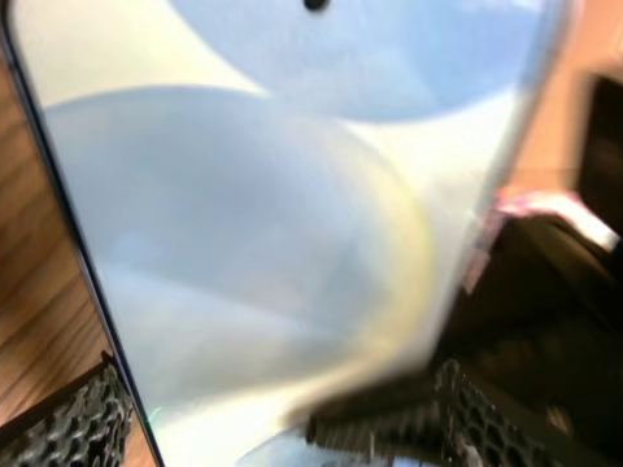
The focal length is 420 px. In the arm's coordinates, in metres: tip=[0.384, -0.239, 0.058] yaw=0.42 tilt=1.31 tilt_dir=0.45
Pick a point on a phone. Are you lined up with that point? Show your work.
Phone: pixel (277, 135)
Where the gripper would land if lowered vertically: (292, 383)
Error right in the image ≈ -0.016 m
Error up in the image ≈ 0.058 m
Image right, in the arm's axes = (cos(yaw), sin(yaw)) = (cos(0.42), sin(0.42)) = (0.913, 0.408)
Image up, in the arm's axes = (-sin(yaw), cos(yaw)) = (-0.408, 0.913)
Move = error right × image right + error up × image up = -0.016 × (0.913, 0.408) + 0.058 × (-0.408, 0.913) = (-0.038, 0.046) m
Target = tip + move = (0.384, -0.239) + (-0.038, 0.046) = (0.346, -0.193) m
Distance to move = √((-0.038)² + 0.046²) = 0.060 m
Lined up (within 0.02 m)? 0.060 ≥ 0.02, so no
